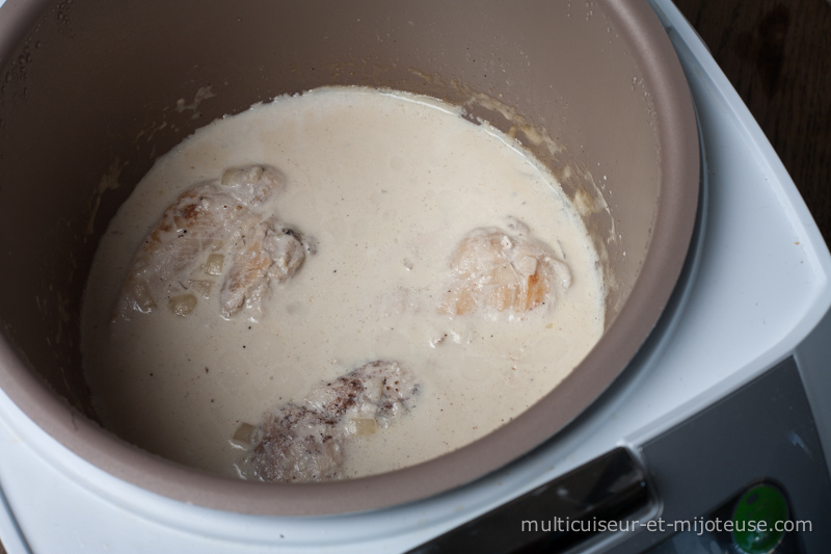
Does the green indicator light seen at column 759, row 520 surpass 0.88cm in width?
Yep.
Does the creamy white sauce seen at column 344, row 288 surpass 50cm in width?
Nope.
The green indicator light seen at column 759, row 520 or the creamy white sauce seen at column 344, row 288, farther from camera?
creamy white sauce
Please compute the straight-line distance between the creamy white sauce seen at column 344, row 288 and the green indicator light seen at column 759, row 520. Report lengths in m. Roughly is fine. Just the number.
0.18
